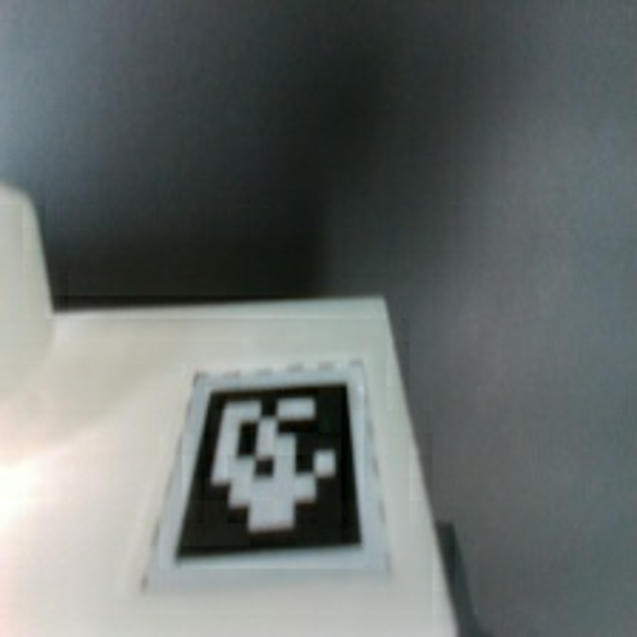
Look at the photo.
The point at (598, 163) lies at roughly 11.0 cm from the camera.
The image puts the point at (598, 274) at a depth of 11.7 cm.
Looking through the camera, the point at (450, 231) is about 11.2 cm away.
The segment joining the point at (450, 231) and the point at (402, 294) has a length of 1.5 cm.
